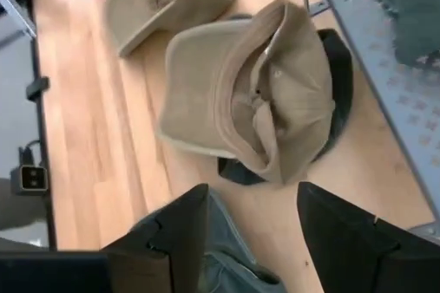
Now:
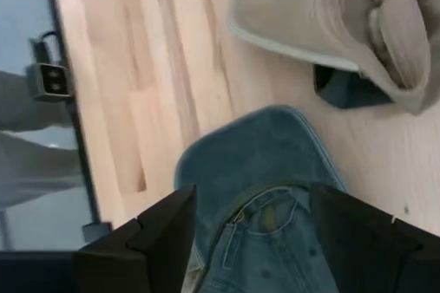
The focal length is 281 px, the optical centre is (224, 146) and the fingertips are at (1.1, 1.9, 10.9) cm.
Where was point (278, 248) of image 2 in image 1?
out of view
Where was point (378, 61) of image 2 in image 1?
[254, 151]
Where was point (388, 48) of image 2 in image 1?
[261, 141]
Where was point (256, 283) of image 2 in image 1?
out of view
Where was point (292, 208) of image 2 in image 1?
[219, 271]
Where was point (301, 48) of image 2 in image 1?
[203, 146]
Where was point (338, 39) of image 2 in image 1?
[227, 138]
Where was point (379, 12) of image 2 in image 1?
[255, 117]
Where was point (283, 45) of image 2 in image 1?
[192, 145]
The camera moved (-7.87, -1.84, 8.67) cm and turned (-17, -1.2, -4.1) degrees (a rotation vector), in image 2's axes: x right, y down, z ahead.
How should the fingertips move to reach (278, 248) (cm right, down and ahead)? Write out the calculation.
Match in image 1: out of view, so can't triangulate
Estimated depth ≈ 31.0 cm
Right of the camera = (x - centre x) × depth / focal length = (278 - 224) × 31.0 / 281 = 6.0 cm
Down from the camera = (y - centre y) × depth / focal length = (248 - 146) × 31.0 / 281 = 11.3 cm
From the fingertips = (right, down, depth) - fingertips = (6.0, 11.3, 31.0) - (1.1, 1.9, 10.9) = (4.9, 9.4, 20.1) cm
Between the fingers? no
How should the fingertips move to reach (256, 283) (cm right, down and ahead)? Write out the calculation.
Match in image 1: out of view, so can't triangulate
Estimated depth ≈ 31.2 cm
Right of the camera ≈ 3.6 cm
Down from the camera ≈ 15.4 cm
From the fingertips = (right, down, depth) - fingertips = (3.6, 15.4, 31.2) - (1.1, 1.9, 10.9) = (2.5, 13.5, 20.3) cm
Between the fingers? no
